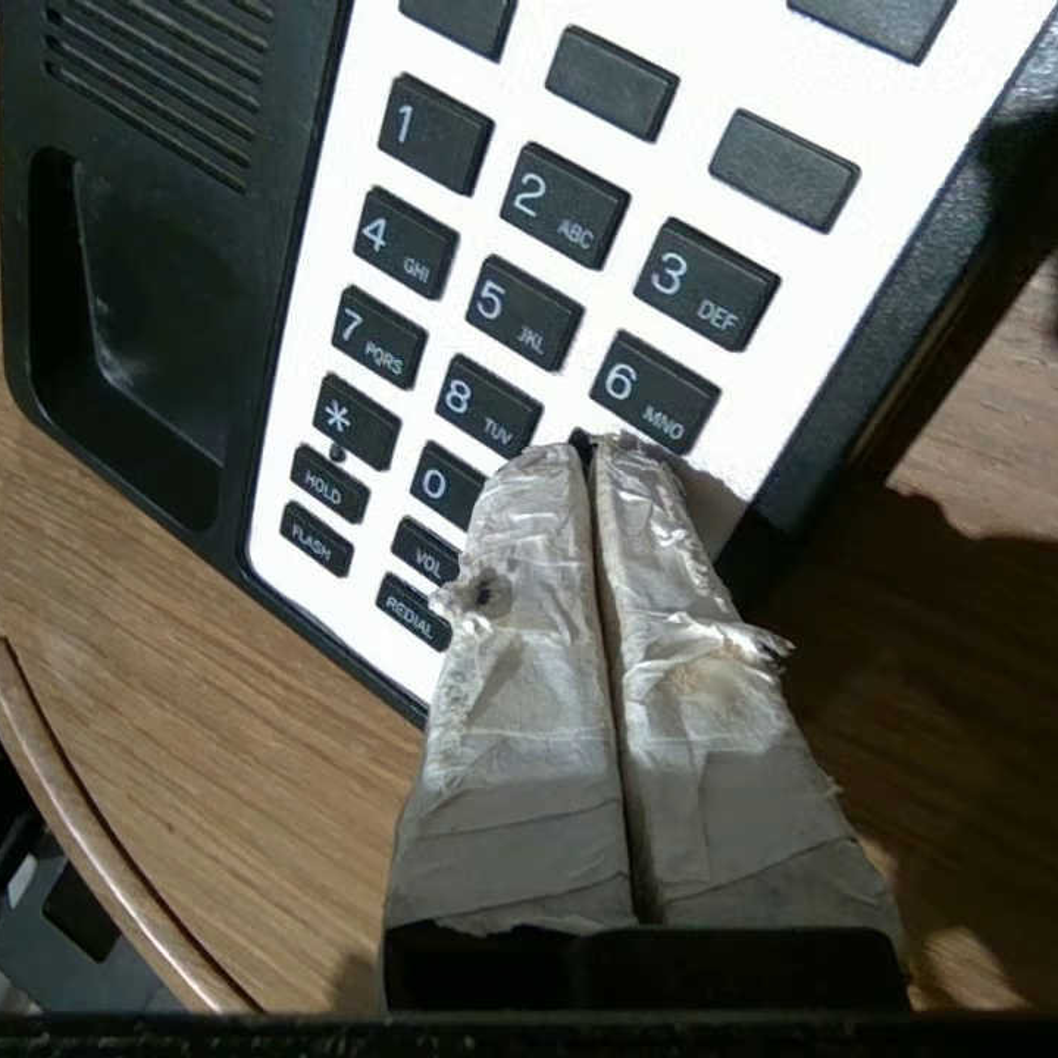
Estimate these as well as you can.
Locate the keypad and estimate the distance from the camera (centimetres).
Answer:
(515, 316), 12.2 cm
